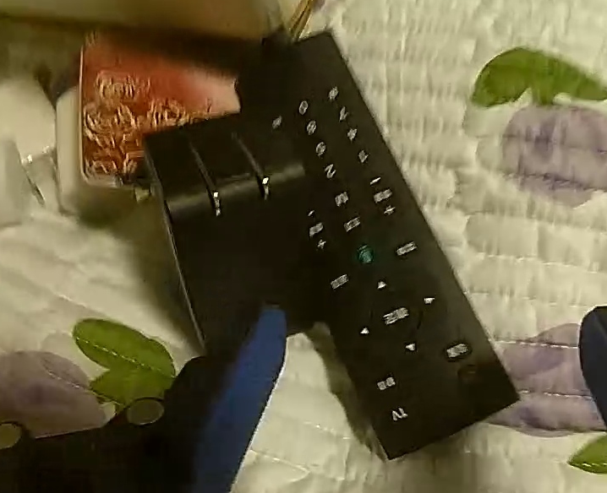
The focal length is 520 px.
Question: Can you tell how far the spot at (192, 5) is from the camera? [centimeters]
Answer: around 17.0 centimeters

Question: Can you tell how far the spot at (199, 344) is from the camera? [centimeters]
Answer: around 16.4 centimeters

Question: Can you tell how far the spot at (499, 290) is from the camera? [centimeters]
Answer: around 15.6 centimeters

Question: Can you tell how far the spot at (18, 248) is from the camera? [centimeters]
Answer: around 17.9 centimeters

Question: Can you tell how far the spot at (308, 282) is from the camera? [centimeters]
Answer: around 15.6 centimeters

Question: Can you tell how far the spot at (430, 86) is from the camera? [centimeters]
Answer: around 18.6 centimeters

